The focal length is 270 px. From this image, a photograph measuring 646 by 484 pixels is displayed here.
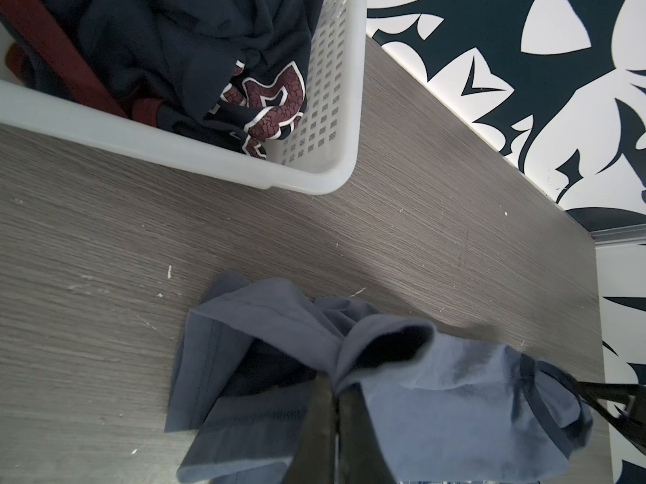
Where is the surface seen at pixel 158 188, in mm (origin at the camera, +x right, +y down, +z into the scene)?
(-138, -43, 232)

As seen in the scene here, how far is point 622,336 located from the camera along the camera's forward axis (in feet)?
2.004

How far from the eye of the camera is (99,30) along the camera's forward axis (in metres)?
0.159

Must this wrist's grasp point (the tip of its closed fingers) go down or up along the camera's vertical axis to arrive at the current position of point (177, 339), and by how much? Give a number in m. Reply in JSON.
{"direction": "down", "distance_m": 0.025}

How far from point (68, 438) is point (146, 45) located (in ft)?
0.803

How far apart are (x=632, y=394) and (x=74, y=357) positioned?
60.2 cm

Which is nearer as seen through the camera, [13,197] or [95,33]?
[95,33]

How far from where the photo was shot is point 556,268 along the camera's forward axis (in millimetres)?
547

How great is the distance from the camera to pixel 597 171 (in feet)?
1.734

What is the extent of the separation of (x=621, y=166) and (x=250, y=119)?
709mm

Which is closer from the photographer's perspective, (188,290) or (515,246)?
(188,290)

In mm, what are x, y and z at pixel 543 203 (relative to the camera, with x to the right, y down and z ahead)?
(480, -79, 567)

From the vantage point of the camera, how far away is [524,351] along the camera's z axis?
0.446 m

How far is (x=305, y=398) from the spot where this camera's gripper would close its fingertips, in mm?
75

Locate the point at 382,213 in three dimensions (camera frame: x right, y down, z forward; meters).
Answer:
(0.078, -0.035, 0.345)

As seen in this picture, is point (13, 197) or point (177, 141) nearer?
point (177, 141)

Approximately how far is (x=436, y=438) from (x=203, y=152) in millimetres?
343

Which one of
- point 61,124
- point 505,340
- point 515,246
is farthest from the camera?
point 515,246

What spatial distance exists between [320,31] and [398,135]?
179 mm

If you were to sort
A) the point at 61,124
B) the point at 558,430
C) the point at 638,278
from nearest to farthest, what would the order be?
the point at 61,124, the point at 558,430, the point at 638,278

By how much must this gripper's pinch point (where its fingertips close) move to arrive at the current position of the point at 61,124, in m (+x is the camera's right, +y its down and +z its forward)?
(-0.121, -0.097, 0.029)

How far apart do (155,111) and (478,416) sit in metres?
0.429

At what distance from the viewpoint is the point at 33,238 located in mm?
194

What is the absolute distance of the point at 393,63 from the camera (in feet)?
1.319

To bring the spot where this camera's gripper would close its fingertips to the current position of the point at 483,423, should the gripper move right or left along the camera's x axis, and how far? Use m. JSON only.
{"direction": "right", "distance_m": 0.190}

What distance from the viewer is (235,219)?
0.846 ft

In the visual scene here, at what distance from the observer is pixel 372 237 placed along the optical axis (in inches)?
13.04
